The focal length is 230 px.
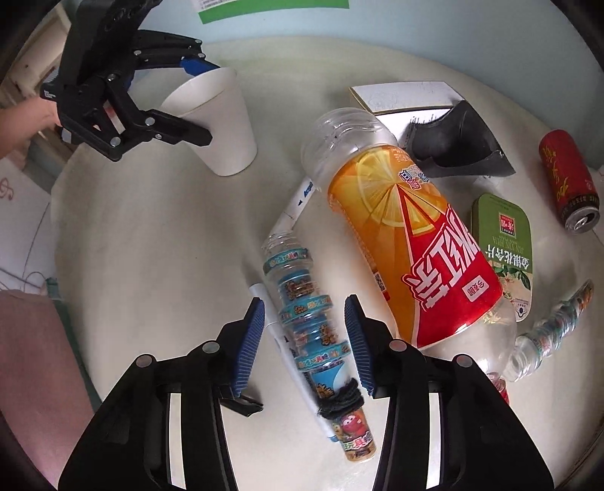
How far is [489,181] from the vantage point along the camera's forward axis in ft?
0.556

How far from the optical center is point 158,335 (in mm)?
175

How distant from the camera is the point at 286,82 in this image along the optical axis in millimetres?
279

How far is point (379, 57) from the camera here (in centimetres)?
28.1

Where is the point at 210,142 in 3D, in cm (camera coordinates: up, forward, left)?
(8.4, 16.2, 7.5)

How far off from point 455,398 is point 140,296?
0.860ft

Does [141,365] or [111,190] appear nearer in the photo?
[141,365]

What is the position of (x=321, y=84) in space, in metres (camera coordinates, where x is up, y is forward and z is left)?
(0.224, 0.263, -0.024)

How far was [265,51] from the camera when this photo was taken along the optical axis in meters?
0.351

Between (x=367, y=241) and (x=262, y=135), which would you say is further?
(x=262, y=135)

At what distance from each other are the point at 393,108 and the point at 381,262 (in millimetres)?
131

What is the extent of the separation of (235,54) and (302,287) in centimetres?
55.7

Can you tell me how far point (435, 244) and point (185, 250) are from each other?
0.670 ft

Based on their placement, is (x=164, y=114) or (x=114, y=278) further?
(x=114, y=278)

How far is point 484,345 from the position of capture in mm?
125

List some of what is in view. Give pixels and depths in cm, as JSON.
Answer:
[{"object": "large empty orange-and-red bottle", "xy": [408, 241], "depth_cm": 10.8}, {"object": "blue label", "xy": [310, 332], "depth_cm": 11.9}]

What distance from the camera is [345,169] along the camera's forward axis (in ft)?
0.418

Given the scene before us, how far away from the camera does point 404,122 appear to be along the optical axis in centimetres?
15.9
